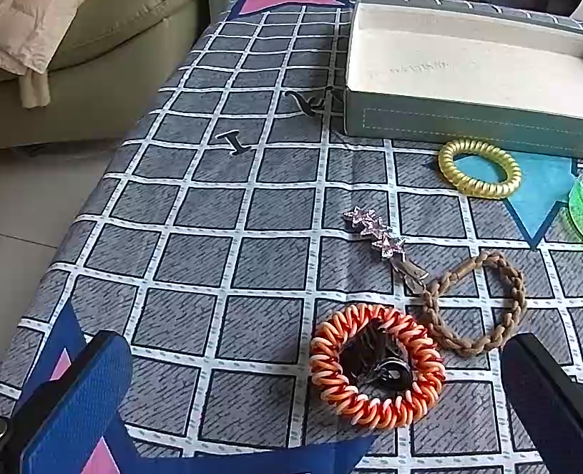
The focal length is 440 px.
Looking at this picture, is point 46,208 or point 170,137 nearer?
point 170,137

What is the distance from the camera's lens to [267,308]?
0.682 feet

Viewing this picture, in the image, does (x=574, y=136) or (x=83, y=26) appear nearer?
(x=574, y=136)

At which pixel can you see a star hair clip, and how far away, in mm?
(376, 230), 228 mm

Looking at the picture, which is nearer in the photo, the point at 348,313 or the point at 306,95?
the point at 348,313

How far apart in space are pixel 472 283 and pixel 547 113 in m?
0.140

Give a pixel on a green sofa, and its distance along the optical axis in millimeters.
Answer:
(80, 40), 859 millimeters

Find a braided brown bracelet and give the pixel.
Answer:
[512, 283]

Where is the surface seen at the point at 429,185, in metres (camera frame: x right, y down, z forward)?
(0.084, -0.031, 0.259)

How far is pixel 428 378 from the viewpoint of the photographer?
0.165 meters

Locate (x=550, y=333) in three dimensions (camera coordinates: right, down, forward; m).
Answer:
(0.123, 0.048, 0.183)

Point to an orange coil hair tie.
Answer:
(326,359)

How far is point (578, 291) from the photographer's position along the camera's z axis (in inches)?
7.72

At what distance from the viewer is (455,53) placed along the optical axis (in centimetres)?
38.1

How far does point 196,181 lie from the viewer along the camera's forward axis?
0.276 metres

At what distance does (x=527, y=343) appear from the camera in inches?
3.68

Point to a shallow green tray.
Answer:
[516, 129]

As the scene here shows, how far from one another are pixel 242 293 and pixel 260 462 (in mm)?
84

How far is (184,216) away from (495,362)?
185 millimetres

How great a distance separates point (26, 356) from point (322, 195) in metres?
0.187

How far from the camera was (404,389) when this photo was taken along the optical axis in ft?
0.544

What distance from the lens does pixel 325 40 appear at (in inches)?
16.25
